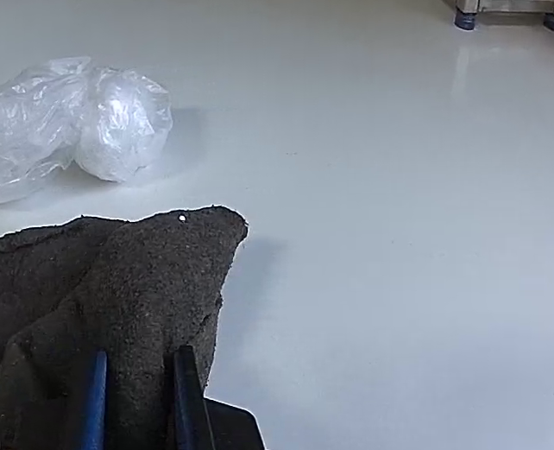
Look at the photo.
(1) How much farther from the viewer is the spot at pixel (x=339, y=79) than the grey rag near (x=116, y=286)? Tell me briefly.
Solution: Approximately 126 millimetres.
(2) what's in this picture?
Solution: a dark cloth sits by the gripper's jaws on a pale, shiny floor, with a crumpled clear plastic bag behind it and the feet of some furniture in the far corner.
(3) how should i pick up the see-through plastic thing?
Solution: pinch a gathered fold of it gently, since thin plastic can slip or tear.
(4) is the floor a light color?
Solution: yes, it's a pale, shiny grey.
